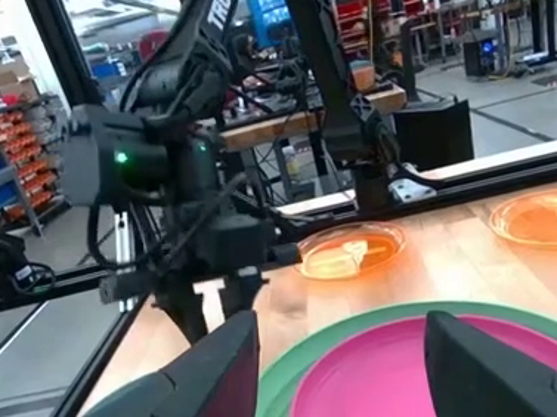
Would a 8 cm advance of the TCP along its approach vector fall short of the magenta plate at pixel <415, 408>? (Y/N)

Y

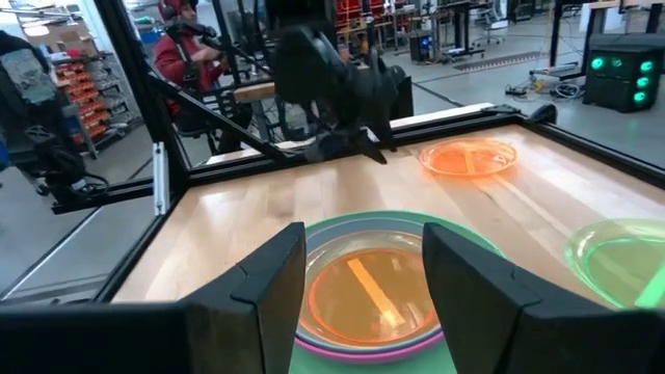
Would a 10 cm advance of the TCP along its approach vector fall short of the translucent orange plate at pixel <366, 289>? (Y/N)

Y

